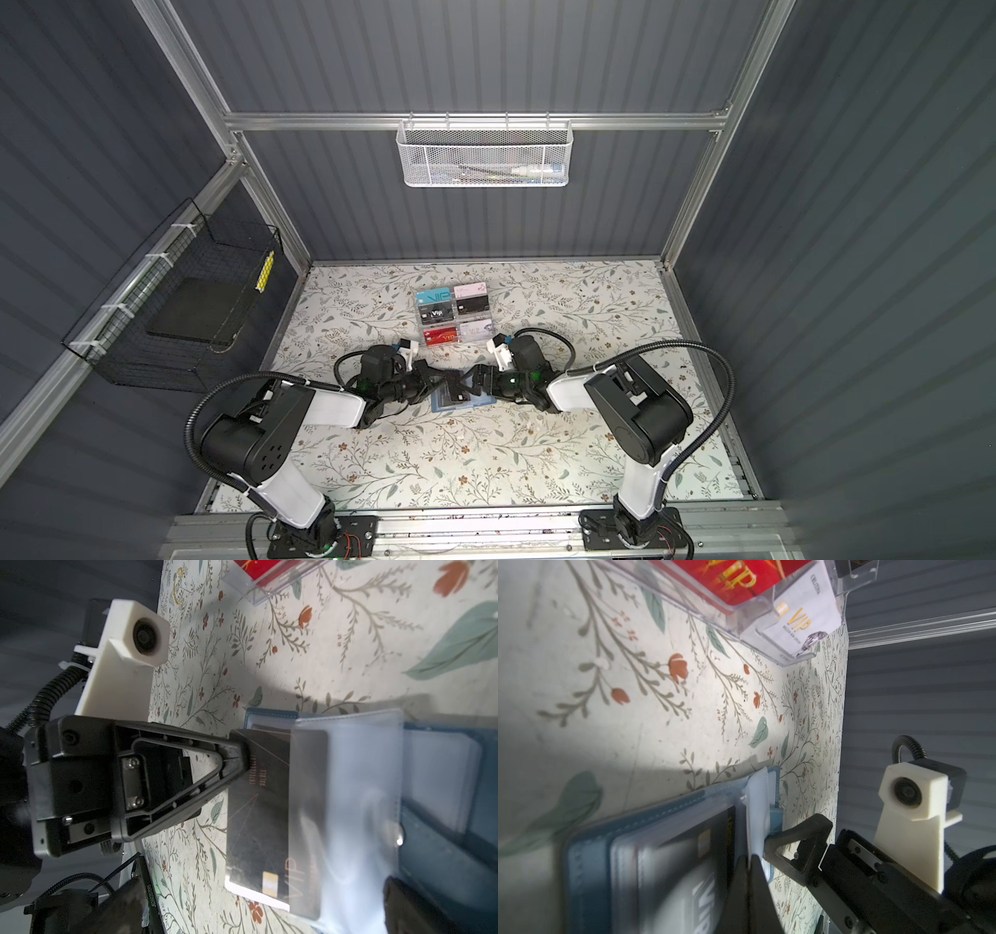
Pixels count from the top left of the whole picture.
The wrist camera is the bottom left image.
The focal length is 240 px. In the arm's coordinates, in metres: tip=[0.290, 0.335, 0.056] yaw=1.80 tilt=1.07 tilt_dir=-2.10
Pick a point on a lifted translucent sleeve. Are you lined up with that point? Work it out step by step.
Lifted translucent sleeve: at (352, 773)
Spot straight below the gripper: (321, 875)
Error right in the picture ≈ 0.022 m
Error up in the picture ≈ 0.043 m
Picture right, in the arm's axes = (cos(yaw), sin(yaw)) = (cos(1.80), sin(1.80)) = (-0.227, 0.974)
Picture up, in the arm's axes = (-sin(yaw), cos(yaw)) = (-0.974, -0.227)
Move = error right × picture right + error up × picture up = 0.022 × (-0.227, 0.974) + 0.043 × (-0.974, -0.227) = (-0.047, 0.012) m
New position = tip + move = (0.290, 0.335) + (-0.047, 0.012) = (0.243, 0.347) m
Length of the move = √((-0.047)² + 0.012²) = 0.049 m
Lined up (within 0.02 m)? 0.049 ≥ 0.02, so no
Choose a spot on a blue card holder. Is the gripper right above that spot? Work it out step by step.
Blue card holder: at (476, 861)
Spot straight below the gripper: (321, 875)
Error right in the picture ≈ 0.059 m
Error up in the picture ≈ 0.016 m
Picture right, in the arm's axes = (cos(yaw), sin(yaw)) = (cos(1.80), sin(1.80)) = (-0.227, 0.974)
Picture up, in the arm's axes = (-sin(yaw), cos(yaw)) = (-0.974, -0.227)
Move = error right × picture right + error up × picture up = 0.059 × (-0.227, 0.974) + 0.016 × (-0.974, -0.227) = (-0.029, 0.054) m
New position = tip + move = (0.290, 0.335) + (-0.029, 0.054) = (0.261, 0.389) m
Length of the move = √((-0.029)² + 0.054²) = 0.061 m
Lined up (within 0.02 m)? 0.061 ≥ 0.02, so no
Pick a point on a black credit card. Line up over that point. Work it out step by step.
Black credit card: at (258, 828)
Spot straight below the gripper: (321, 875)
Error right in the picture ≈ -0.035 m
Error up in the picture ≈ 0.018 m
Picture right, in the arm's axes = (cos(yaw), sin(yaw)) = (cos(1.80), sin(1.80)) = (-0.227, 0.974)
Picture up, in the arm's axes = (-sin(yaw), cos(yaw)) = (-0.974, -0.227)
Move = error right × picture right + error up × picture up = -0.035 × (-0.227, 0.974) + 0.018 × (-0.974, -0.227) = (-0.010, -0.038) m
New position = tip + move = (0.290, 0.335) + (-0.010, -0.038) = (0.280, 0.297) m
Length of the move = √((-0.010)² + (-0.038)²) = 0.039 m
Lined up to begin with (within 0.02 m)? 0.039 ≥ 0.02, so no
